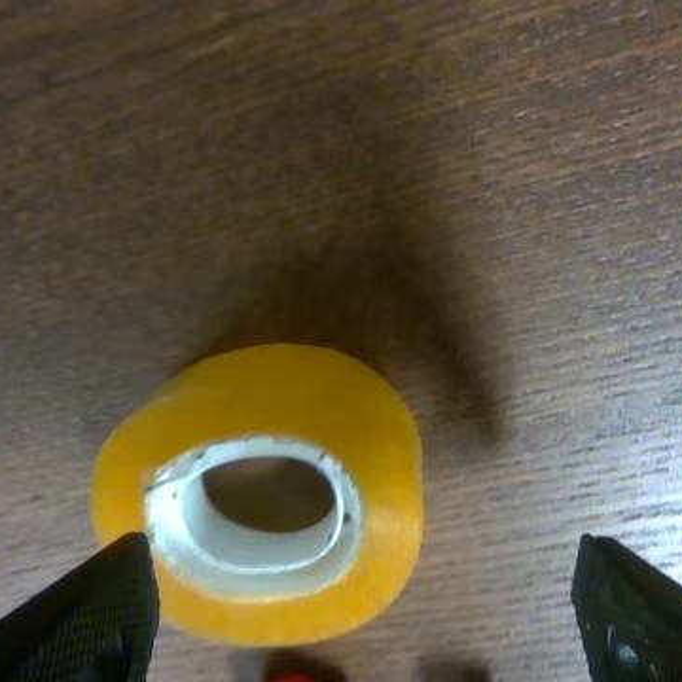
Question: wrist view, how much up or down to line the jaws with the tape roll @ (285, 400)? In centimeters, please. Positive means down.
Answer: -2.1

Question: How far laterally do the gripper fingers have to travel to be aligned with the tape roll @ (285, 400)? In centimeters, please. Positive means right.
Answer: -1.3

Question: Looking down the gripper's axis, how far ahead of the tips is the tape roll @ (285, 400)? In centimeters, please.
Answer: 1.4

